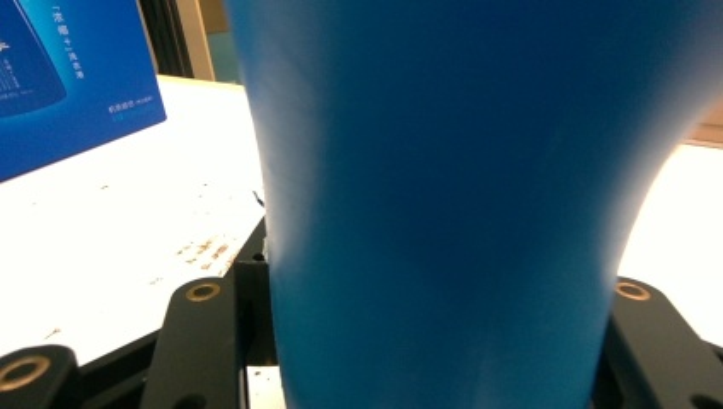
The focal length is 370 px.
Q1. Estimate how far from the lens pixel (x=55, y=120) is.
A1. It's roughly 30.8 cm from the lens.

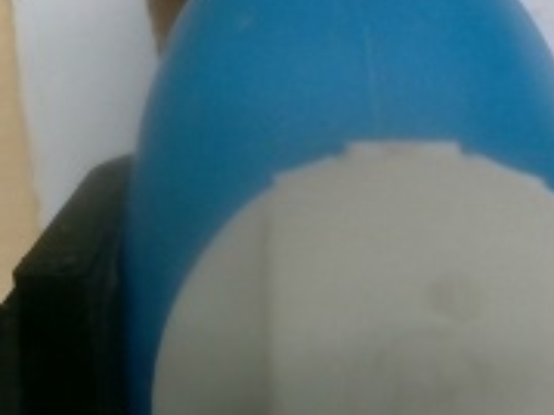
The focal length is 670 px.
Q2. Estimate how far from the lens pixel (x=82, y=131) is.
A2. It's roughly 42.8 cm from the lens.

